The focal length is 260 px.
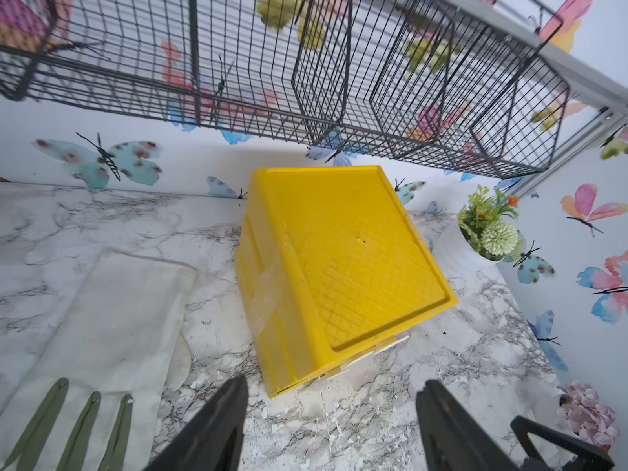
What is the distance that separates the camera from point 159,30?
30.4 centimetres

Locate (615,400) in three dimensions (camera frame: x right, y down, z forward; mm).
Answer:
(657, 337, 526)

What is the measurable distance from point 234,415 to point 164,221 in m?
0.452

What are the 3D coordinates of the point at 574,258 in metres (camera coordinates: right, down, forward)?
(0.619, 0.052, 0.586)

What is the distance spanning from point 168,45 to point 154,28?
18 millimetres

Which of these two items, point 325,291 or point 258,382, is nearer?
point 325,291

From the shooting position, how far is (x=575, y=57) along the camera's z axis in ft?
1.362

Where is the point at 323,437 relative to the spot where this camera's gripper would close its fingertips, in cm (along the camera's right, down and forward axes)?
(0.8, 22.1, 28.1)

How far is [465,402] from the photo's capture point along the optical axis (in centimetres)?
47.2

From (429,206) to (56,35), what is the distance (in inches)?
28.79

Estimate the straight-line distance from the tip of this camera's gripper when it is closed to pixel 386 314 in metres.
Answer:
0.171

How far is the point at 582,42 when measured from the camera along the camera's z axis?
1.326 feet

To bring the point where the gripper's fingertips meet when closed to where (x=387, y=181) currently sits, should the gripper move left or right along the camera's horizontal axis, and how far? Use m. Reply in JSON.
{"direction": "right", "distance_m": 0.095}

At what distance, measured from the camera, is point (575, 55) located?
1.371ft

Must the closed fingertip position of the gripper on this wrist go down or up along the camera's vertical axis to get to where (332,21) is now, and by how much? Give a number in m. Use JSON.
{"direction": "up", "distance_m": 0.287}

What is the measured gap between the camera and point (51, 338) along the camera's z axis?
344 mm

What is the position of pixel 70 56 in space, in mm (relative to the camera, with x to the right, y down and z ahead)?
(-263, -182, 309)

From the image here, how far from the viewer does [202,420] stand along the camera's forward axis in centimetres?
7.3

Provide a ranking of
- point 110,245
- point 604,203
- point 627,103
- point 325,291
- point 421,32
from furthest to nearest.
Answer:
point 604,203 > point 627,103 > point 110,245 > point 421,32 > point 325,291

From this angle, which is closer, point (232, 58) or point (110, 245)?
point (232, 58)

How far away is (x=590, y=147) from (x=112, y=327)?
0.966 m

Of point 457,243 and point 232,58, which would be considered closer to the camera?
point 232,58

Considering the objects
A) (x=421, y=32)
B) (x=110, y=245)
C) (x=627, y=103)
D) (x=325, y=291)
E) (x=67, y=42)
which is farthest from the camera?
(x=627, y=103)

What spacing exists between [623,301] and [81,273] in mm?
989

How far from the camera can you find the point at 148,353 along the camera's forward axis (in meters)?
0.353

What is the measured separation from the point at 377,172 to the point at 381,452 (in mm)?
389

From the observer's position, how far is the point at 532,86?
1.451ft
